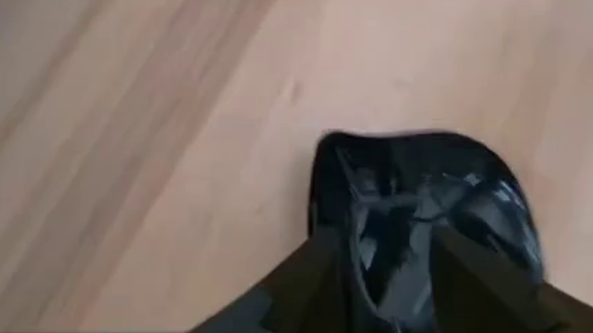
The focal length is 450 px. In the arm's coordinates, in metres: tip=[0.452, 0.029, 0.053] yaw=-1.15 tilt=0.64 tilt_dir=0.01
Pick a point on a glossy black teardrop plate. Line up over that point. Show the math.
Glossy black teardrop plate: at (403, 183)
Where the gripper would land: (353, 255)
Error right in the image ~ 0.014 m
Error up in the image ~ 0.022 m
Image right, in the arm's axes = (cos(yaw), sin(yaw)) = (cos(-1.15), sin(-1.15)) = (0.408, -0.913)
Image up, in the arm's axes = (-sin(yaw), cos(yaw)) = (0.913, 0.408)
Move = error right * image right + error up * image up = 0.014 * (0.408, -0.913) + 0.022 * (0.913, 0.408) = (0.026, -0.004) m
Target = tip + move = (0.452, 0.029) + (0.026, -0.004) = (0.478, 0.025) m
Length of the move = sqrt(0.026**2 + (-0.004)**2) = 0.026 m
Lined up to begin with (within 0.02 m)? 0.026 >= 0.02, so no
